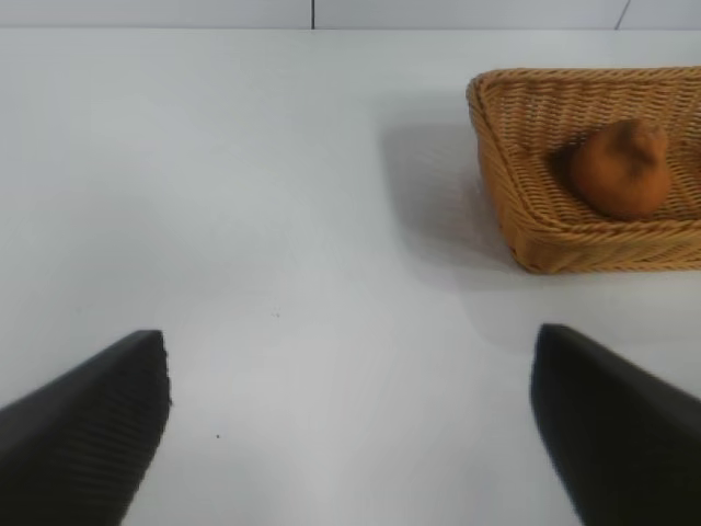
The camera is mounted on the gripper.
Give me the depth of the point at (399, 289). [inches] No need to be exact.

About 17 inches from the camera.

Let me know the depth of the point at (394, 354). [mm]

I'd say 394 millimetres.

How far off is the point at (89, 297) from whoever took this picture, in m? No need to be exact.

I'd estimate 0.41 metres.

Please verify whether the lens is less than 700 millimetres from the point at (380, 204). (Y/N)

Y.

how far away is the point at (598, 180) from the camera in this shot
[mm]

I'd say 490 millimetres.

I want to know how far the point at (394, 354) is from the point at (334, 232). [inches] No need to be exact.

The distance is about 5 inches.

